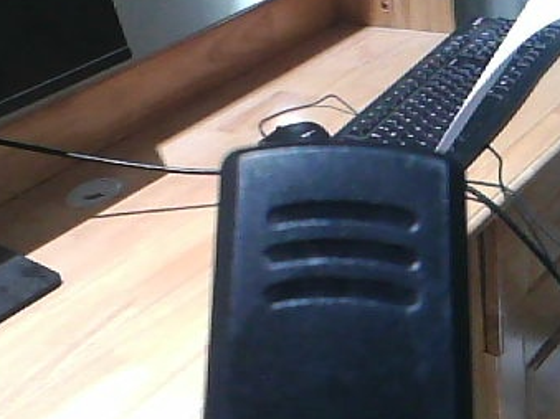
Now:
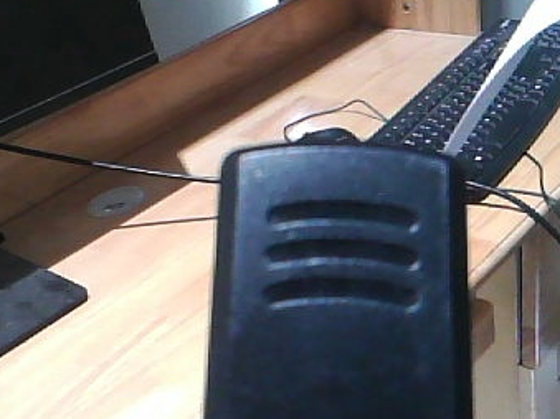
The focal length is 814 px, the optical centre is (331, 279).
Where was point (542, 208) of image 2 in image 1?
[499, 199]
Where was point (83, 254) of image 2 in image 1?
[60, 242]
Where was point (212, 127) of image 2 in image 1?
[190, 122]
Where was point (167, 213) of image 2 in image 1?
[142, 203]
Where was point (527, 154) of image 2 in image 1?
[489, 147]
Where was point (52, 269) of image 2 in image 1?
[29, 256]
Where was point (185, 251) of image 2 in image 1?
[158, 239]
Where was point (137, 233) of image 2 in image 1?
[113, 222]
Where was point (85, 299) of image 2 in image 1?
[58, 284]
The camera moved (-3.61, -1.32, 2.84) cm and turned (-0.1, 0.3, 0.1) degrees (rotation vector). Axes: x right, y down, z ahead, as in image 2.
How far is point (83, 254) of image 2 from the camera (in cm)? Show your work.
In image 1: (60, 242)
Lens distortion: small
Corrected for the turn = (60, 242) rotated by (0.1, -0.3, -0.1) degrees = (55, 241)
Disparity in x = 55 - 83 = -28 px
Pixels from centre = 55 - 331 = -276 px
Depth = (focal length * move right - pixels from centre * move ahead) / disparity = (814 * (-3.61) - (-276) * 2.84) / (-28) = (-2938.54 - (-783.84)) / (-28) = -2154.7 / (-28) = 77.0 cm
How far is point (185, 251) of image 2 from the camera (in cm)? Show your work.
In image 1: (158, 239)
Lens distortion: small
Corrected for the turn = (158, 239) rotated by (0.1, -0.3, -0.1) degrees = (153, 238)
Disparity in x = 153 - 185 = -32 px
Pixels from centre = 153 - 331 = -178 px
Depth = (focal length * move right - pixels from centre * move ahead) / disparity = (814 * (-3.61) - (-178) * 2.84) / (-32) = (-2938.54 - (-505.52)) / (-32) = -2433.02 / (-32) = 76.0 cm
